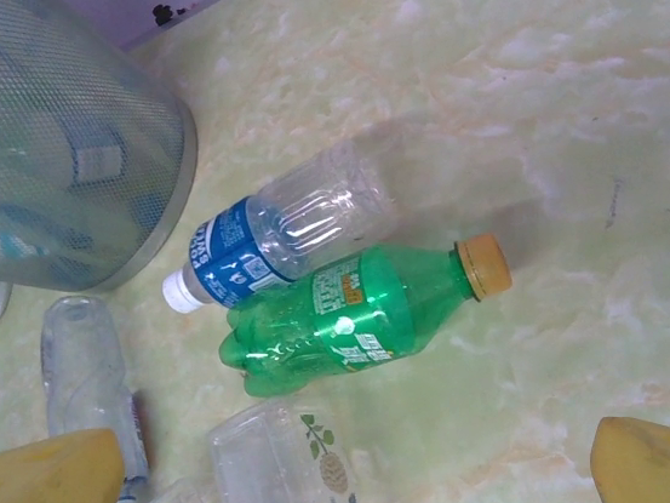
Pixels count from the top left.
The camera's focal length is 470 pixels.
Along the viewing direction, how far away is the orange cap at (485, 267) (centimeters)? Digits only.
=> 21.9
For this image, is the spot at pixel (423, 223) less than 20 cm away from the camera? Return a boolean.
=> false
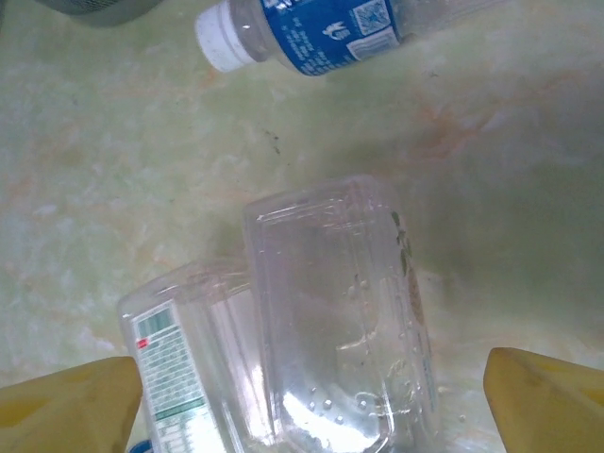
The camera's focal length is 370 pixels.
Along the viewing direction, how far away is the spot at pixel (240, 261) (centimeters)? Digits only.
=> 20.5
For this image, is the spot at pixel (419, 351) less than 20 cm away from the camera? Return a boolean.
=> true
